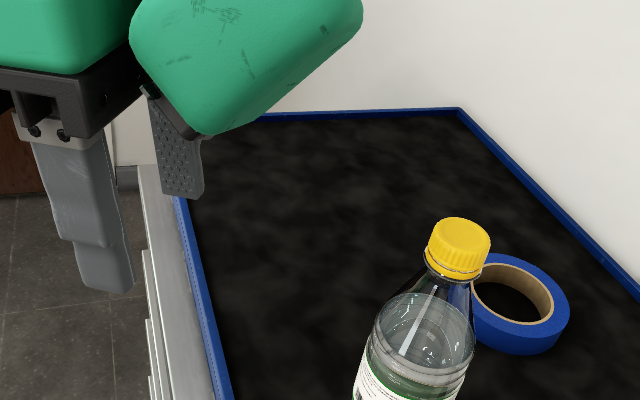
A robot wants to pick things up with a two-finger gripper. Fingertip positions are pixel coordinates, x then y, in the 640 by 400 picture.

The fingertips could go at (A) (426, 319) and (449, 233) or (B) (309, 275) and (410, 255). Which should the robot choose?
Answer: A

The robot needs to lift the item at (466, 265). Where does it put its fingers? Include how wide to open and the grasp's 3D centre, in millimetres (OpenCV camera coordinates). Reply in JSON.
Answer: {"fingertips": [[401, 257], [494, 294]], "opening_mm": 54, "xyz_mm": [72, 43, 327]}

